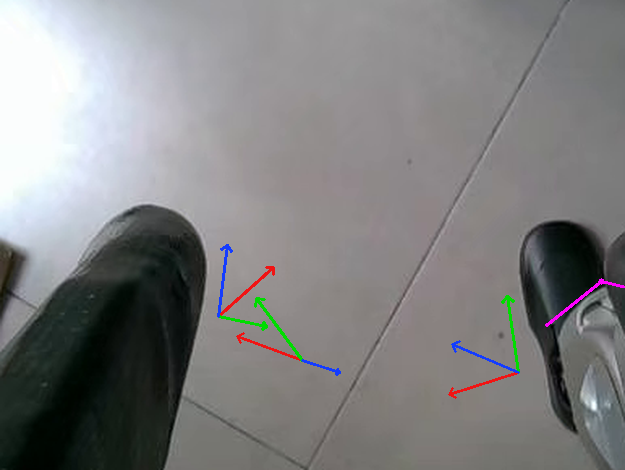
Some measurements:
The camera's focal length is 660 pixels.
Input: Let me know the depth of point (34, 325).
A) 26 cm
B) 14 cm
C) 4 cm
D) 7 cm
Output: D)
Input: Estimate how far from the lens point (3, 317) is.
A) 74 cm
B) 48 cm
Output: A)
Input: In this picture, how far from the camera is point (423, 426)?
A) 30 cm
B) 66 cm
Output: B)
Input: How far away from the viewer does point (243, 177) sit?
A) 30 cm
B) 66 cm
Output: B)
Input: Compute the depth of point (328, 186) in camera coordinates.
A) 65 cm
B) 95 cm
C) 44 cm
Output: A)
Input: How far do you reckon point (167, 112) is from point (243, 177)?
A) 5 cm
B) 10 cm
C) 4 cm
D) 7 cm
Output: B)
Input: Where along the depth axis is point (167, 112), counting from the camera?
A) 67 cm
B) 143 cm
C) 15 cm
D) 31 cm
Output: A)
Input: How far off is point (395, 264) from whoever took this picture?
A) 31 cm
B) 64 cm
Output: B)
